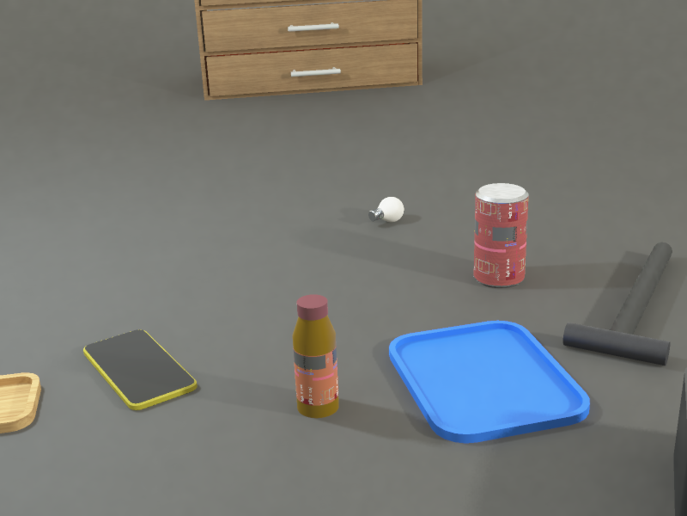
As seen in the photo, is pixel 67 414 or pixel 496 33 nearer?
pixel 67 414

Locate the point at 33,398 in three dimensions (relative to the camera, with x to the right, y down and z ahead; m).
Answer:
(-0.322, 0.146, 0.949)

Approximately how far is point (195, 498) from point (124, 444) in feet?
0.388

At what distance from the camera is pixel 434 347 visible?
1.032 m

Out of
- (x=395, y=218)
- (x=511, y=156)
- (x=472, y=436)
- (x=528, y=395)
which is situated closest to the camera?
(x=472, y=436)

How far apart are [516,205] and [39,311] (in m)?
0.616

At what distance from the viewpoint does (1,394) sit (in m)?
0.975

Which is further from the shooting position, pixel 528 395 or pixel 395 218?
pixel 395 218

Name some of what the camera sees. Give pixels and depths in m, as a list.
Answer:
- bulb [387, 210]: 1.372 m
- hammer [628, 319]: 1.030 m
- phone [139, 369]: 1.002 m
- can [501, 235]: 1.138 m

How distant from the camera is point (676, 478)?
78.6cm

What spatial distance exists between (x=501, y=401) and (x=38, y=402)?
19.08 inches

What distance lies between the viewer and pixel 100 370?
100.6cm

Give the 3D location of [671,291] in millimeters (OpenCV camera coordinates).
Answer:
(412, 42, 1147)

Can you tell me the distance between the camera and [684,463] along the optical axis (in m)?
0.718

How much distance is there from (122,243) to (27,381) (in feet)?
1.299

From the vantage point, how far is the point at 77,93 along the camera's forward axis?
7.429ft

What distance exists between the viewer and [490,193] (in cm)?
114.1

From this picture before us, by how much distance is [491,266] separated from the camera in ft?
3.802
